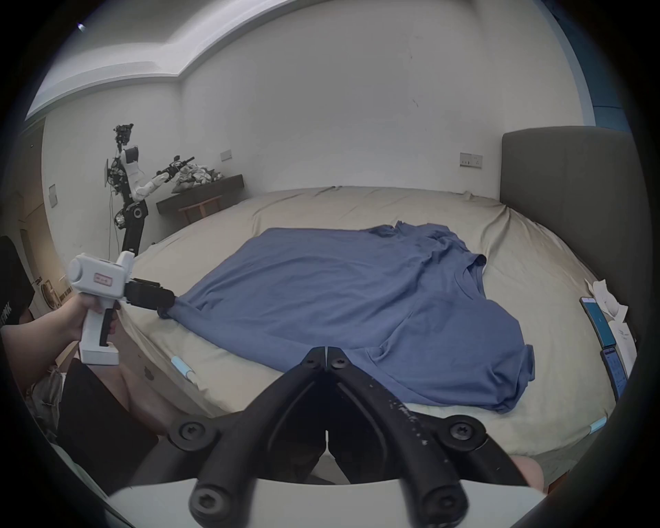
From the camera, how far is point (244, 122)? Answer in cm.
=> 140.4cm
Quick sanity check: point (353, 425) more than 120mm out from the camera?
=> No
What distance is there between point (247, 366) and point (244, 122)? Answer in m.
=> 2.006m
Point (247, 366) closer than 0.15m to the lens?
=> No
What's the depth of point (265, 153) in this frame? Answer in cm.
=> 151.8cm
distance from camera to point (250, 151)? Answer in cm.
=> 154.6cm
